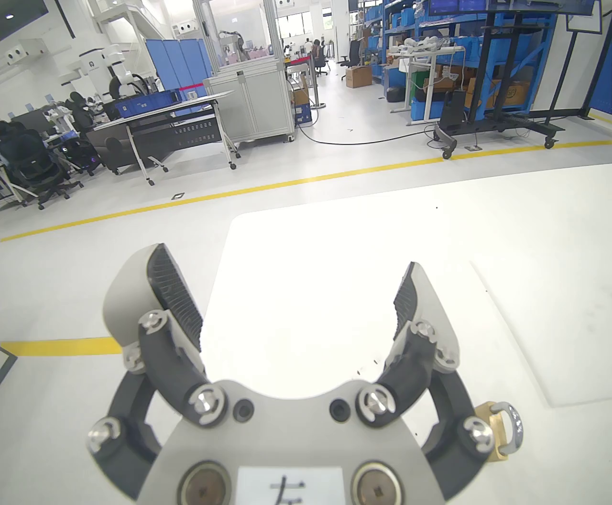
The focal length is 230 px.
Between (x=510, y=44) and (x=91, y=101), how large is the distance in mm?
5154

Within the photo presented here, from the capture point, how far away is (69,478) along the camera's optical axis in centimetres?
73.0

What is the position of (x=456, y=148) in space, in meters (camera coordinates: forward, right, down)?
(2.110, 1.532, -1.005)

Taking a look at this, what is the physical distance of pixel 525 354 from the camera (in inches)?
9.17

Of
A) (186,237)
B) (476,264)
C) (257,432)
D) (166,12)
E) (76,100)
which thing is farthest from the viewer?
(166,12)

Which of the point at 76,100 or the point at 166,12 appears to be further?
the point at 166,12

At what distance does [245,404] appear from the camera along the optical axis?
0.202ft

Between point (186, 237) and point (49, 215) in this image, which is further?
point (49, 215)

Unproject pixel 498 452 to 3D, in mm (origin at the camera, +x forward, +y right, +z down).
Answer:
(176, 176, 173)

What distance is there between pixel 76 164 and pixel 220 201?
3.442m

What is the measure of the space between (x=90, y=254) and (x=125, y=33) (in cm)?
430.3

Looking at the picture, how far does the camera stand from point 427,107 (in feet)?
8.636

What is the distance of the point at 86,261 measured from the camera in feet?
5.847

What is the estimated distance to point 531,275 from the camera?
29.5 centimetres

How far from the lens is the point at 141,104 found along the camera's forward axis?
234.1 centimetres

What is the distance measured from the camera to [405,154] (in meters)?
2.223

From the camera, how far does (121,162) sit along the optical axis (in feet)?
10.320

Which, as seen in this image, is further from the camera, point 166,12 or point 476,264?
point 166,12

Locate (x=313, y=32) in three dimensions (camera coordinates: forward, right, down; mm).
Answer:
(5101, 402, -5206)

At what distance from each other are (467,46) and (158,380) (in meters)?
3.616

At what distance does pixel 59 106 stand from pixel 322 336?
5.393 metres

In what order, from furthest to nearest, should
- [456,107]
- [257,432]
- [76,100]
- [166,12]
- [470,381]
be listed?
[166,12] → [76,100] → [456,107] → [470,381] → [257,432]

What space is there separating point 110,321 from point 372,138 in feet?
10.185
